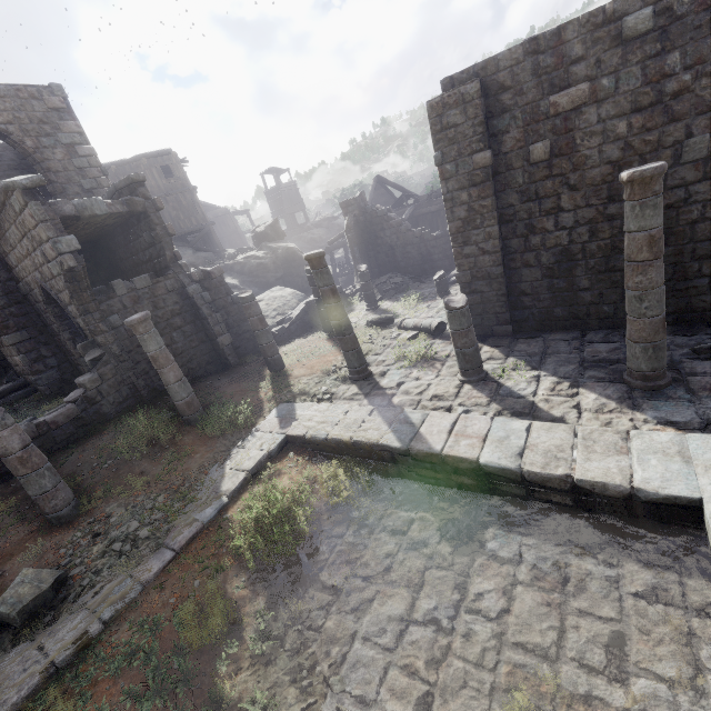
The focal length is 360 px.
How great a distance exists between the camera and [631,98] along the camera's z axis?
729 cm

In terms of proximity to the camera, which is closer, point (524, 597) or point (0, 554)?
point (524, 597)

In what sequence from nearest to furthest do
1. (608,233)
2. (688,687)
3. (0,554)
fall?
(688,687), (0,554), (608,233)

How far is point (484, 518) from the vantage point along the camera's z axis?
566 centimetres

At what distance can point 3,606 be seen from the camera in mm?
5613

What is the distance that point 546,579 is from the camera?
15.1 ft

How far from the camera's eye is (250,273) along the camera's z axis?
25.5 metres

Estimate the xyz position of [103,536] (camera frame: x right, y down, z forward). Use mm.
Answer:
(-5040, 3616, 7121)

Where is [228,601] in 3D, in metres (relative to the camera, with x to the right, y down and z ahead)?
(-1.94, 3.75, 5.42)

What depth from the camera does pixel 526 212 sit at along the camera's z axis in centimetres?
911

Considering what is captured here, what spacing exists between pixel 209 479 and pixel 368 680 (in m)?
5.32

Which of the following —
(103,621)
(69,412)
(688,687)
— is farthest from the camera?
(69,412)

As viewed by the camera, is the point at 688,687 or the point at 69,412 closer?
the point at 688,687

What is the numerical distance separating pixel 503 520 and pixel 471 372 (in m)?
3.97

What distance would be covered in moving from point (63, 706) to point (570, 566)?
6877 mm

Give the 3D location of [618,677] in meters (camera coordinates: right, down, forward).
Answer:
(2.65, 3.24, 3.59)

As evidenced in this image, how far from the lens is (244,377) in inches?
497

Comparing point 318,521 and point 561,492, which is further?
point 318,521

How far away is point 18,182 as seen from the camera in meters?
8.43

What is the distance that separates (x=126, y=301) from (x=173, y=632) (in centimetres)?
951

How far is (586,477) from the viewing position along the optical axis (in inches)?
201

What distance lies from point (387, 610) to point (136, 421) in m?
8.90

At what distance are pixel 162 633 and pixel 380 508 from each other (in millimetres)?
3811
